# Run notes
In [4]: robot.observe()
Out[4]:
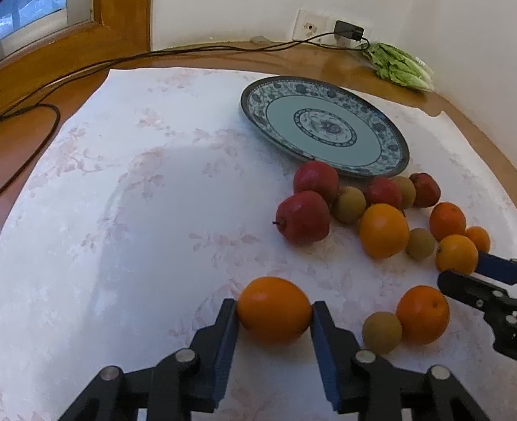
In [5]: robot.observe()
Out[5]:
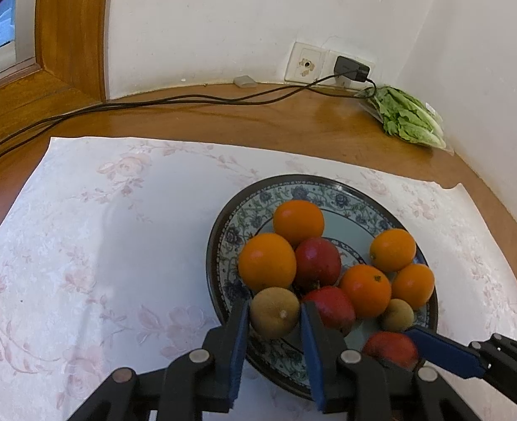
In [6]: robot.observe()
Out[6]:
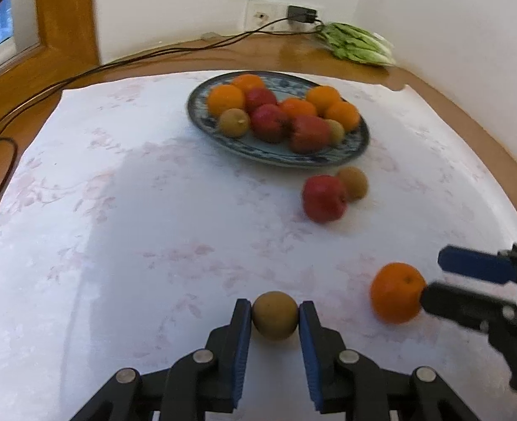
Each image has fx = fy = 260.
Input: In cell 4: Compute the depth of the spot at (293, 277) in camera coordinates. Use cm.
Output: 14 centimetres.
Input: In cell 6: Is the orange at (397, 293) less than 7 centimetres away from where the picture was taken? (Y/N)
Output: N.
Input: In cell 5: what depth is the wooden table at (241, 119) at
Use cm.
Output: 33 centimetres.
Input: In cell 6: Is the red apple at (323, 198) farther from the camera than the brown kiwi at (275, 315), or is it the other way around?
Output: The red apple.
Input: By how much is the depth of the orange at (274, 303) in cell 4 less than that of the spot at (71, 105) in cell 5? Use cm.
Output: 17 centimetres.
